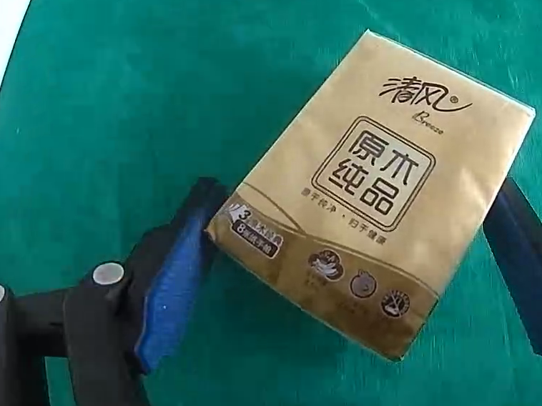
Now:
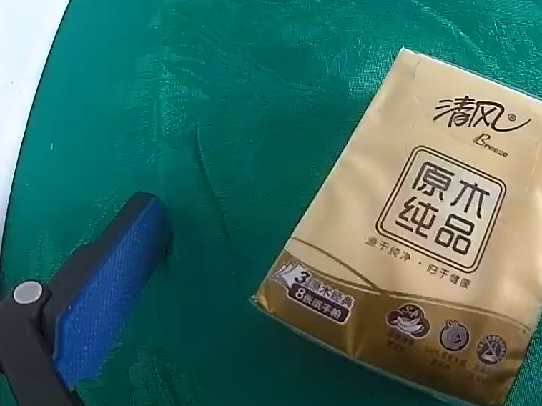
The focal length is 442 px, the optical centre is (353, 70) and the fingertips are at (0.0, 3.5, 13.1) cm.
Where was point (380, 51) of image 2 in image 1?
[328, 54]
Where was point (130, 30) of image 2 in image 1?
[94, 18]
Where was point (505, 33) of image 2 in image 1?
[449, 44]
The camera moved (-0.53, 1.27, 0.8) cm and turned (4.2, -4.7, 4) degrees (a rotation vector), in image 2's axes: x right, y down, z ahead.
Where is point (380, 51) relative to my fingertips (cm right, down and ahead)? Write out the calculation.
In image 1: (328, 54)
Lens distortion: small
With the camera's turn undone = (328, 54) rotated by (-4.2, 4.7, -4) degrees = (364, 87)
Disparity in y = 87 - 51 = 36 px
Pixels from centre = 87 - 70 = 17 px
Depth = (focal length · move down - pixels from centre · move ahead) / disparity = (442 · 1.27 - 17 · 0.8) / 36 = (561.34 - 13.6) / 36 = 547.74 / 36 = 15.2 cm
Right of the camera = (x - centre x) · depth / focal length = (380 - 353) · 15.2 / 442 = 0.9 cm
Down from the camera = (y - centre y) · depth / focal length = (51 - 70) · 15.2 / 442 = -0.7 cm
Offset = (right, down, depth) - fingertips = (0.9, -0.7, 15.2) - (0.0, 3.5, 13.1) = (0.9, -4.2, 2.1) cm
Would the fingertips close on that exact spot? no
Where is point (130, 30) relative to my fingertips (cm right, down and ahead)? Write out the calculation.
In image 1: (94, 18)
Lens distortion: large, but it mostly cancels out here
With the camera's turn undone = (94, 18) rotated by (-4.2, 4.7, -4) degrees = (140, 68)
Disparity in y = 68 - 30 = 38 px
Pixels from centre = 68 - 70 = -2 px
Depth = (focal length · move down - pixels from centre · move ahead) / disparity = (442 · 1.27 - (-2) · 0.8) / 38 = (561.34 - (-1.6)) / 38 = 562.94 / 38 = 14.8 cm
Right of the camera ≈ -8.3 cm
Down from the camera ≈ -1.5 cm
Offset = (right, down, depth) - fingertips = (-8.3, -1.5, 14.8) - (0.0, 3.5, 13.1) = (-8.3, -5.0, 1.7) cm
Would the fingertips close on that exact spot? no
